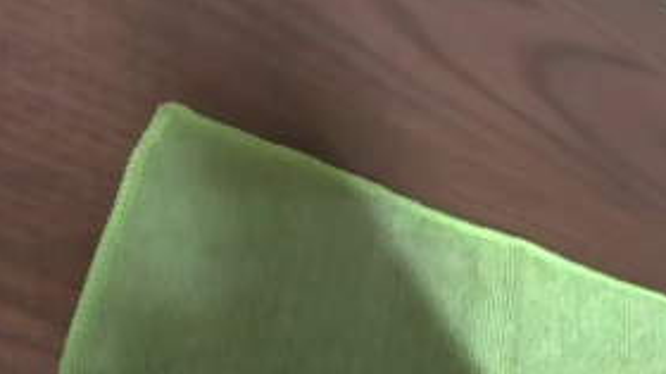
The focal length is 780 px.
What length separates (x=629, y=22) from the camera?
0.43 meters

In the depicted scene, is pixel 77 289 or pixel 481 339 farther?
pixel 481 339

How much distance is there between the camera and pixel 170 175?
27.6 cm

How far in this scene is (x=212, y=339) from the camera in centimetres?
26.0

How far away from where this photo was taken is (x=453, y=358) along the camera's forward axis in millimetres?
297

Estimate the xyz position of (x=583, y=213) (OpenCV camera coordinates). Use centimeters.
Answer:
(12.2, 1.2, 36.4)

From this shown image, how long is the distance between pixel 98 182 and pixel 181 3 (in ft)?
0.26

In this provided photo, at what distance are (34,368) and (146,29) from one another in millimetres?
125

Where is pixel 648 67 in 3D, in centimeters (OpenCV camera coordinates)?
(18.0, -6.9, 42.7)

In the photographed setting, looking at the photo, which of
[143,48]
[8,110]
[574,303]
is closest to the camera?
[8,110]

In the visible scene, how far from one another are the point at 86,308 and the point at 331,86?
131 millimetres

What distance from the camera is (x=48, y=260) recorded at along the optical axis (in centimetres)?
25.3

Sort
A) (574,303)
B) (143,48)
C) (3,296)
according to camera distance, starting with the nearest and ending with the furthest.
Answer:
(3,296) < (143,48) < (574,303)

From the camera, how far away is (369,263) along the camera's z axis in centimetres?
29.7

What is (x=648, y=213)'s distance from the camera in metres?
0.39

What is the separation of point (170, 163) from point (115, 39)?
0.05m

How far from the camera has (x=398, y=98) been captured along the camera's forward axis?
1.106 ft

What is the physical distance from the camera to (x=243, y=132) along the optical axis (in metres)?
0.30

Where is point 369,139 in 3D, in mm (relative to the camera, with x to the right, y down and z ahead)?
(16, -19, 323)

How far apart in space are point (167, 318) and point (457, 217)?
13.1 centimetres

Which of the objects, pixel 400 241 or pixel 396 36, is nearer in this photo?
pixel 400 241

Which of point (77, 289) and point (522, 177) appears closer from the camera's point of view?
point (77, 289)

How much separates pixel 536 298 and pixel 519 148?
74 mm
